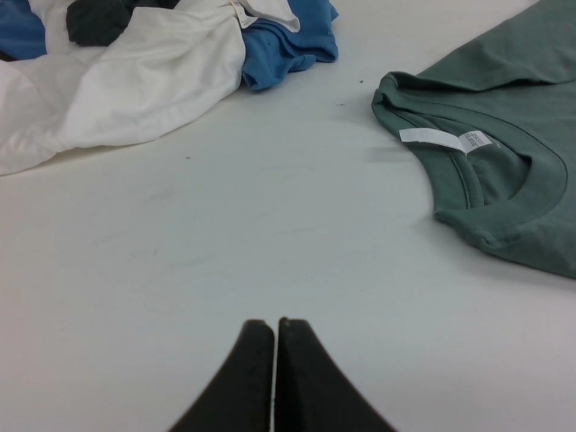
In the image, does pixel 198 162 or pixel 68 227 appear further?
pixel 198 162

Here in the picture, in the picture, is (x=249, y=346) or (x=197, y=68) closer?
(x=249, y=346)

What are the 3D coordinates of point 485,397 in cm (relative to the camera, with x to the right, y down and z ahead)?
(8.9, 8.3, 25.1)

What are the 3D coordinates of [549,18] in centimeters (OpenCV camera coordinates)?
(25.2, -19.0, 54.0)

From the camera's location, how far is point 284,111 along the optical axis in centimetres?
45.5

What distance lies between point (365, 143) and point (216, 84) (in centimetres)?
13.8

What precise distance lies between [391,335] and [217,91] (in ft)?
0.88

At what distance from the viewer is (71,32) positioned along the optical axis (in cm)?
48.2

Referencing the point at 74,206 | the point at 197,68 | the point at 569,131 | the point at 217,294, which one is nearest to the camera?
the point at 217,294

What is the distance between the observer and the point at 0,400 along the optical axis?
256mm

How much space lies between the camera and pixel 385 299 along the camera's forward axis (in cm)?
29.6

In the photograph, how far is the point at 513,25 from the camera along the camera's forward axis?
52.5 centimetres

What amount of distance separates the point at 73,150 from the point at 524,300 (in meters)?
0.33

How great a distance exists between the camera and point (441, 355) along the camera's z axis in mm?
268

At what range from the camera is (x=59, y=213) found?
0.36m

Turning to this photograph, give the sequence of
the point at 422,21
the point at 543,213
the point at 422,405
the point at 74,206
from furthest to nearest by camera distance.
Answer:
the point at 422,21 > the point at 74,206 > the point at 543,213 > the point at 422,405

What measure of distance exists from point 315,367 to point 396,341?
0.19 m

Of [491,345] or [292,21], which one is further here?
[292,21]

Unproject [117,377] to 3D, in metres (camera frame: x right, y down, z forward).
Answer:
(-0.084, 0.080, 0.263)

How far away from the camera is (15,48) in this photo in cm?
51.2

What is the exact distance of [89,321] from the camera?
29.1 cm

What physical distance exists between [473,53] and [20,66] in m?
0.40

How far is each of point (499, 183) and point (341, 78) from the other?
0.20 metres
